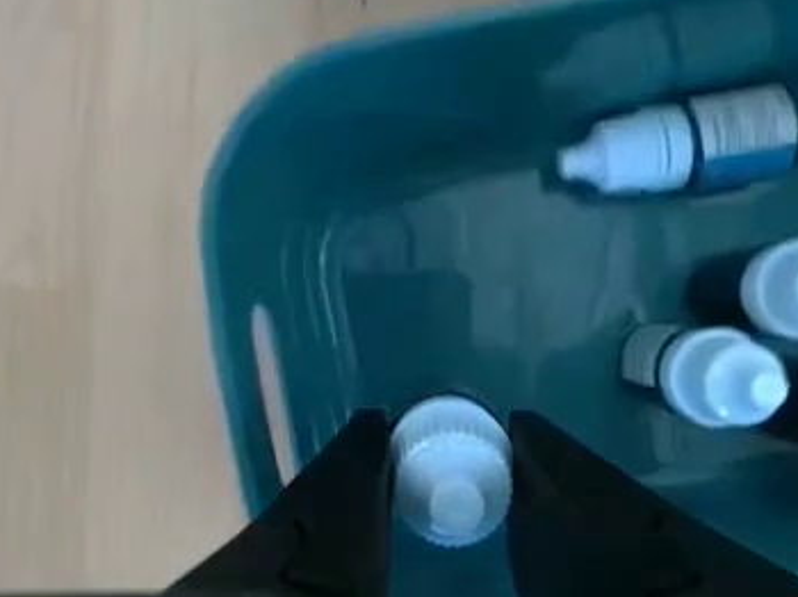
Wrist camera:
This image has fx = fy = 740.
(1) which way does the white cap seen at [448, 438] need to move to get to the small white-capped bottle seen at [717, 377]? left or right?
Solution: right
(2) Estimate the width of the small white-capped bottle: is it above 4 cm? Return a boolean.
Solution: false
